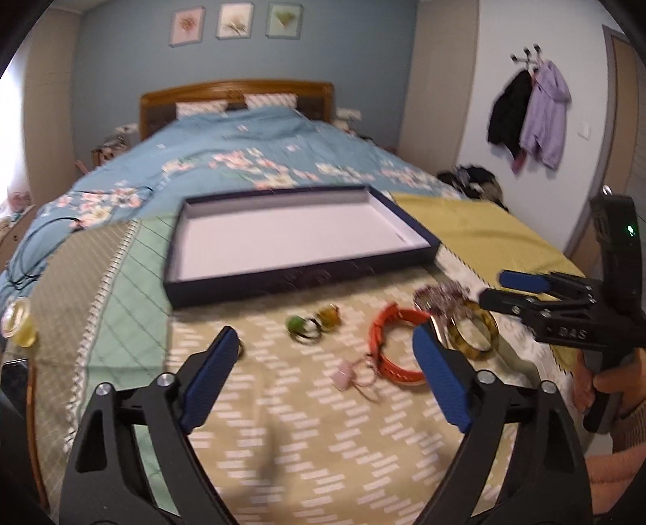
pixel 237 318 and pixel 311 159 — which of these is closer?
pixel 237 318

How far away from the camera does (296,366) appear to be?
16.5 cm

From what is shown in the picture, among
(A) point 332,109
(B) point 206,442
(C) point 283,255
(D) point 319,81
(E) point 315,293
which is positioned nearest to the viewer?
(B) point 206,442

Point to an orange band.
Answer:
(393, 347)

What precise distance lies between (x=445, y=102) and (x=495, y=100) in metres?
0.624

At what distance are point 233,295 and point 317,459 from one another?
0.480 ft

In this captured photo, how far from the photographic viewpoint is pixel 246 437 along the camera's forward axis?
11.7 cm

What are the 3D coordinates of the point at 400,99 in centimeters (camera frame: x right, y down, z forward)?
(81.4, -176.1, 222.6)

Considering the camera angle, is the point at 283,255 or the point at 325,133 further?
the point at 325,133

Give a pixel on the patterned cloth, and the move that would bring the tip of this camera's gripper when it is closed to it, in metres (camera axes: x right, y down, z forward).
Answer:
(306, 444), offset (-0.011, 0.075, -0.012)

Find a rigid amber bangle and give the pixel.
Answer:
(475, 332)

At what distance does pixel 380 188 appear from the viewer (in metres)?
0.742

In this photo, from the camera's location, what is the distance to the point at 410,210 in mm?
413

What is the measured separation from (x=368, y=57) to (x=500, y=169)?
1.682 m

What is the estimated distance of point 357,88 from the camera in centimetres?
205.5

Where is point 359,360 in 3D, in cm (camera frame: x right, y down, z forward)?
(2.5, 7.4, 17.4)

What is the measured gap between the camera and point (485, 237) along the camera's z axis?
0.369m

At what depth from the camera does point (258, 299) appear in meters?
0.214

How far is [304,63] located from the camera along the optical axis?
5.822ft

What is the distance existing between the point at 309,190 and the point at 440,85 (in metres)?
2.310

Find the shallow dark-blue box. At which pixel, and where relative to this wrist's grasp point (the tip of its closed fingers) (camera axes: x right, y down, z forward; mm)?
(298,278), offset (-24, -19, 88)
